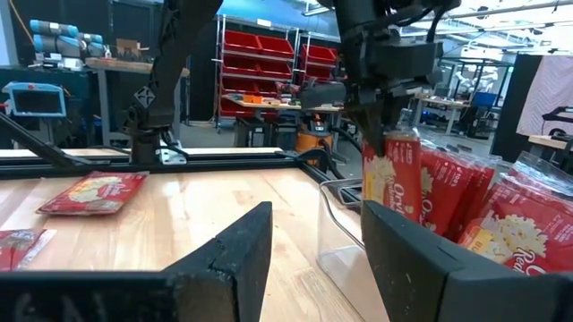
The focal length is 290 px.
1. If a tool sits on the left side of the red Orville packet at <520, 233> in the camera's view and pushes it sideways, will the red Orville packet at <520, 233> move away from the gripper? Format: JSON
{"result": "yes"}
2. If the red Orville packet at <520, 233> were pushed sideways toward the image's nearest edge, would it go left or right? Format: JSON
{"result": "right"}
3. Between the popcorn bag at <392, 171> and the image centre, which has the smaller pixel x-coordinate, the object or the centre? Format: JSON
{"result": "the centre"}
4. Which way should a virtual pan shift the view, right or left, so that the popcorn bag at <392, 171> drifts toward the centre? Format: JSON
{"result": "right"}
